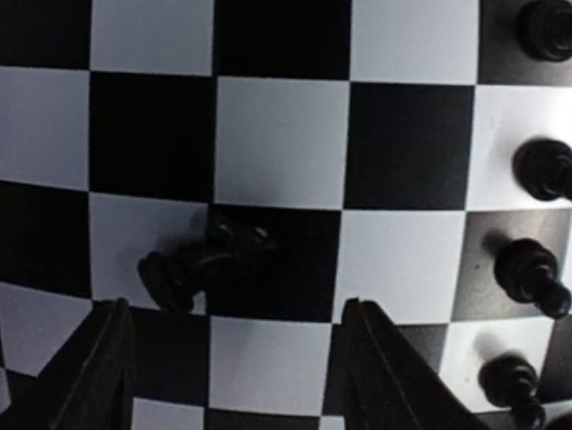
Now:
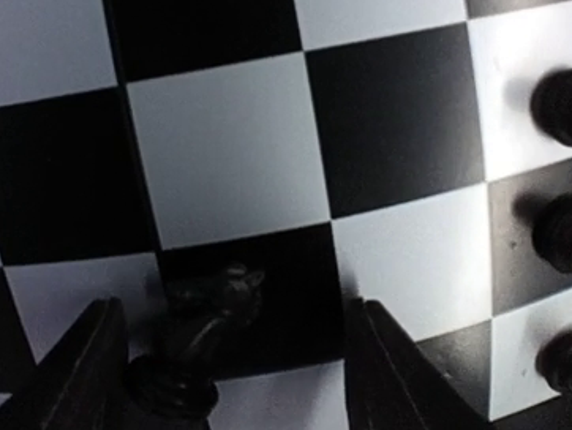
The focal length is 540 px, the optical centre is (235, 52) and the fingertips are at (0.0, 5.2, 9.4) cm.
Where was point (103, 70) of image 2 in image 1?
[203, 62]
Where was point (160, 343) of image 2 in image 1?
[180, 249]
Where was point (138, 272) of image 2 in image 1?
[191, 214]
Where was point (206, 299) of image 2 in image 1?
[233, 238]
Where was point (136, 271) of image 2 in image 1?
[190, 213]
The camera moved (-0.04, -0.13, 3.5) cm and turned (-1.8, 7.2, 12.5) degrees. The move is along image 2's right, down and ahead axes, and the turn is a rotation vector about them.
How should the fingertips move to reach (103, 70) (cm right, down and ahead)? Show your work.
Same point in image 1: (203, 62)
Lens distortion: small
Corrected for the turn = (203, 62) rotated by (1.8, -7.2, -12.5) degrees = (136, 59)
Parallax in x = 136 - 103 = 33 px
Pixels from centre = 136 - 235 = -99 px
Depth = (focal length · move right - pixels from centre · move ahead) / parallax = (540 · (-0.04) - (-99) · 3.5) / 33 = (-21.6 - (-346.5)) / 33 = 324.9 / 33 = 9.8 cm
Right of the camera = (x - centre x) · depth / focal length = (103 - 235) · 9.8 / 540 = -2.4 cm
Down from the camera = (y - centre y) · depth / focal length = (70 - 52) · 9.8 / 540 = 0.3 cm
From the fingertips = (right, down, depth) - fingertips = (-2.4, 0.3, 9.8) - (0.0, 5.2, 9.4) = (-2.4, -4.9, 0.4) cm
Between the fingers? no
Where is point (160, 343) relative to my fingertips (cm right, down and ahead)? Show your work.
Same point in image 1: (180, 249)
Lens distortion: too large to triangulate
Estimated depth ≈ 8.5 cm
Right of the camera ≈ -1.3 cm
Down from the camera ≈ 5.1 cm
From the fingertips = (right, down, depth) - fingertips = (-1.3, 5.1, 8.5) - (0.0, 5.2, 9.4) = (-1.3, -0.1, -0.9) cm
Between the fingers? yes
